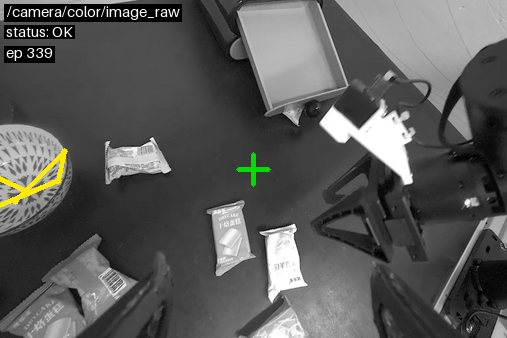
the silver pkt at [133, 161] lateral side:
left
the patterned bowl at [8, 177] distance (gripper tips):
34.4 cm
